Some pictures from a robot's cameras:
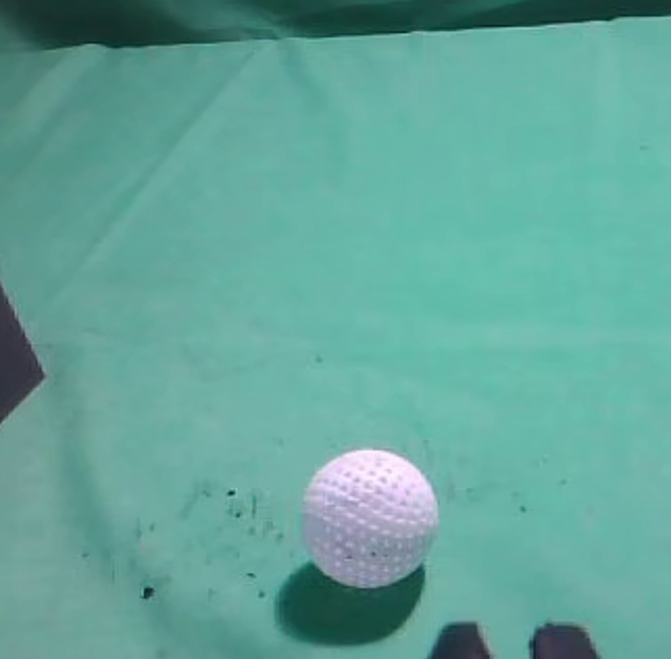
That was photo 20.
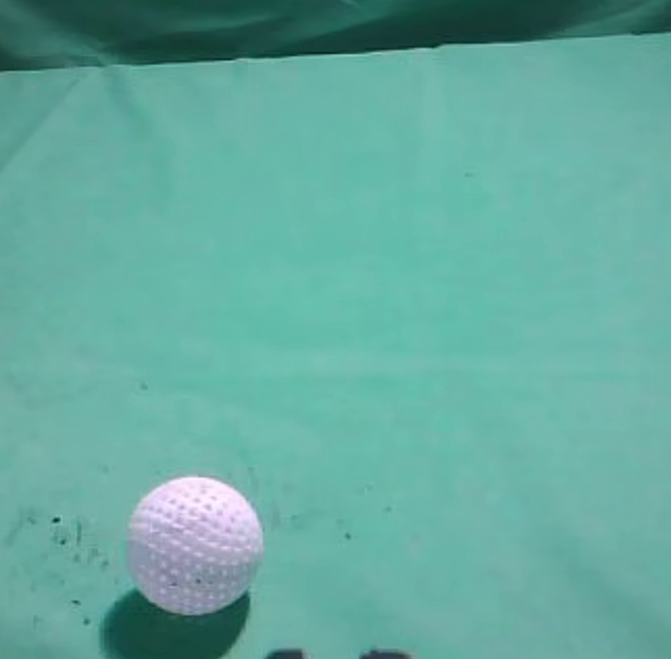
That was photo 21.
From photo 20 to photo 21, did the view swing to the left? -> No
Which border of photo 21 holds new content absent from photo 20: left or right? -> Right
